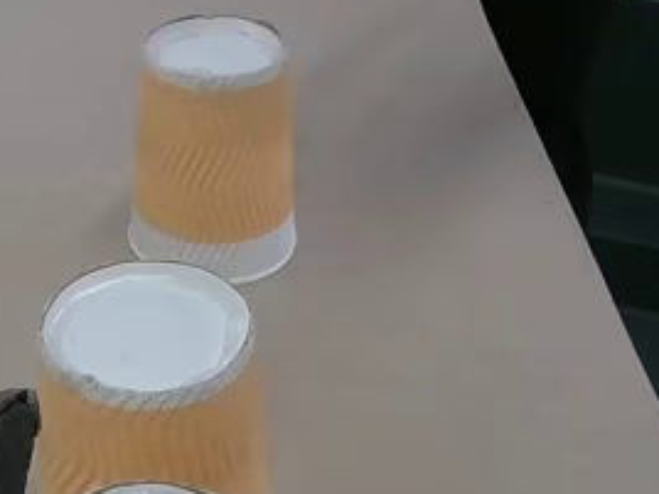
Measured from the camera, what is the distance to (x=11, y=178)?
423 mm

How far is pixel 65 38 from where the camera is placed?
0.53 m

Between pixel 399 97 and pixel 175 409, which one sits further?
pixel 399 97

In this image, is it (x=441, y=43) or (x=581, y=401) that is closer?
(x=581, y=401)

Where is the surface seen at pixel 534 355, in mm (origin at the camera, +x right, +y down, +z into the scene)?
(75, 41, 361)

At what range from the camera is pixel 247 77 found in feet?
1.13

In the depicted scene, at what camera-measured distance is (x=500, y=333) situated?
0.37m

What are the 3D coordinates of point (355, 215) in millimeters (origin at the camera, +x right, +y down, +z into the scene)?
(11, -13, 424)

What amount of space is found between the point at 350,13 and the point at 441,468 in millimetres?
349

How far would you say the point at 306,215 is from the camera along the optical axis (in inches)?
16.53

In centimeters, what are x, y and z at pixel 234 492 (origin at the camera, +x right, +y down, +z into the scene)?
(-2.4, 6.3, 24.3)

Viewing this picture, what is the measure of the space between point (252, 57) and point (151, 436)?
0.17 m

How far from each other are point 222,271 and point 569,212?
16.4 cm

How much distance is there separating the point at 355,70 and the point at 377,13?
0.246 feet

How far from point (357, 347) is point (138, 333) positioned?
13.9 cm

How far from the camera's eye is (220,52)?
0.35 m

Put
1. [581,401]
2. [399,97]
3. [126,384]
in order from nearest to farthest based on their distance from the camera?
1. [126,384]
2. [581,401]
3. [399,97]

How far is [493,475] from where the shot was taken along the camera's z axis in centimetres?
31.2

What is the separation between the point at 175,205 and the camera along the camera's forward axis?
0.36 metres

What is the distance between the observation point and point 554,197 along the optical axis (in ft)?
1.48

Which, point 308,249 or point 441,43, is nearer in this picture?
point 308,249

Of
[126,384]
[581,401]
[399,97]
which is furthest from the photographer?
[399,97]

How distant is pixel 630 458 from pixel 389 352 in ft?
0.30
